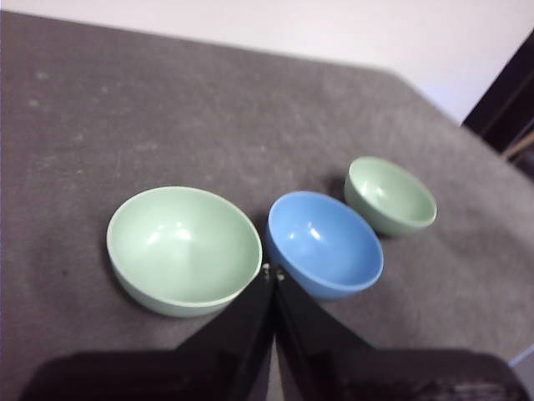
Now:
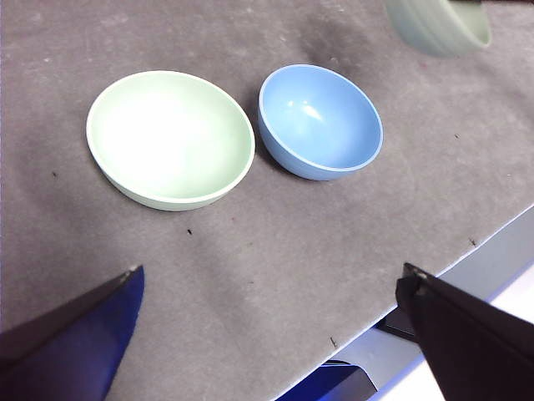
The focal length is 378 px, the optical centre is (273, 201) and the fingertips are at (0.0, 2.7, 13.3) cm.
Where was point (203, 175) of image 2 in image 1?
[209, 283]
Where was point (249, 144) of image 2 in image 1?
[256, 255]
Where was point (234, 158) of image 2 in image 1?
[242, 268]
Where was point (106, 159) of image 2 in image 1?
[119, 261]
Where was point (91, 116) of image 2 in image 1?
[113, 221]
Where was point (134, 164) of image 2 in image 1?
[144, 269]
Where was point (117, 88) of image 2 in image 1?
[139, 198]
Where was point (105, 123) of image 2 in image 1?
[125, 228]
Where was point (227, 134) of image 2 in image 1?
[236, 246]
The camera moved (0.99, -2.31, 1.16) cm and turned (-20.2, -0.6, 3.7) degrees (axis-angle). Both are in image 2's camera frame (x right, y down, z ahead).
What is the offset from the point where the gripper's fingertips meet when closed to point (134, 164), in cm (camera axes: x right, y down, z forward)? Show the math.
In image 1: (144, 269)
Lens distortion: small, but the point shifts too little to triangulate reliably
Depth by eye ≈ 35.3 cm
Right of the camera ≈ -12.9 cm
Down from the camera ≈ -3.3 cm
Offset = (right, down, depth) - fingertips = (-12.9, -3.3, 35.3) - (0.0, 2.7, 13.3) = (-12.9, -6.0, 22.0) cm
Between the fingers? no
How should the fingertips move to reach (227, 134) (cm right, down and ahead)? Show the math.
In image 1: (236, 246)
Lens distortion: small
Corrected for the turn = (236, 246) rotated by (20.2, 0.6, -3.7) degrees = (238, 113)
Disparity in y = 113 - 134 = -21 px
Pixels from centre = 113 - 201 = -88 px
Depth = (focal length · move down - pixels from centre · move ahead) / disparity = (378 · (-2.31) - (-88) · 1.16) / (-21) = (-873.18 - (-102.08)) / (-21) = -771.1 / (-21) = 36.7 cm
Right of the camera = (x - centre x) · depth / focal length = (227 - 273) · 36.7 / 378 = -4.5 cm
Down from the camera = (y - centre y) · depth / focal length = (134 - 201) · 36.7 / 378 = -6.5 cm
Offset = (right, down, depth) - fingertips = (-4.5, -6.5, 36.7) - (0.0, 2.7, 13.3) = (-4.5, -9.2, 23.4) cm
Between the fingers? no
